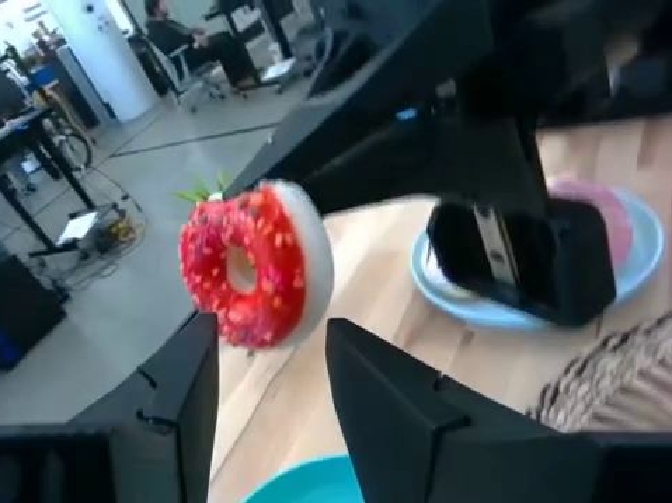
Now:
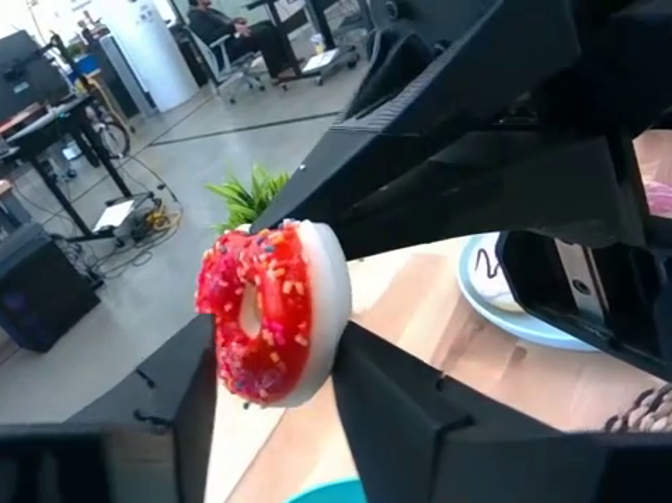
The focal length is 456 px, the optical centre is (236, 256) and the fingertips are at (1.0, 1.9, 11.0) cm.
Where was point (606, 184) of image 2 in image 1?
[515, 159]
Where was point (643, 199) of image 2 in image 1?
[541, 177]
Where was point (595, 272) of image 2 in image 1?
[507, 239]
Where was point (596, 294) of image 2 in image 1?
[508, 259]
